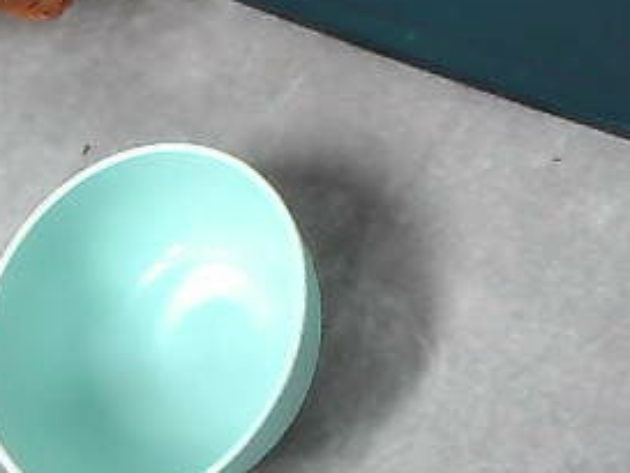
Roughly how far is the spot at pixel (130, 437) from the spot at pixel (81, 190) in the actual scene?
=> About 8.6 centimeters.
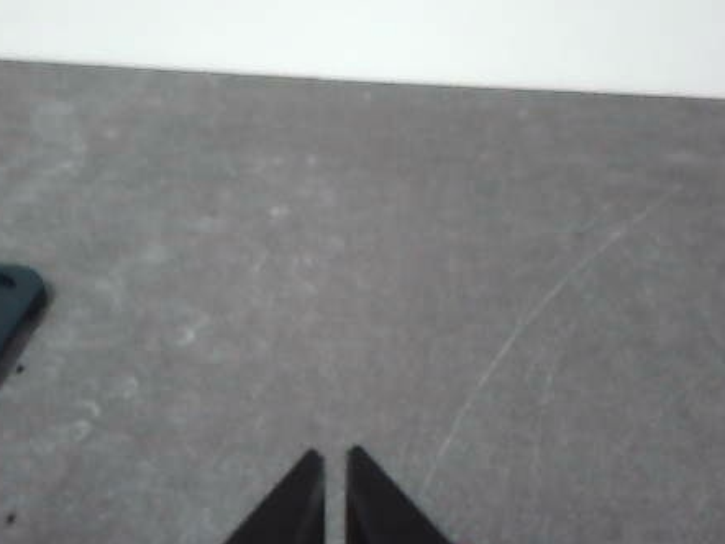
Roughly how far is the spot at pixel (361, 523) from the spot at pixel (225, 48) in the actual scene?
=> About 65.1 centimeters.
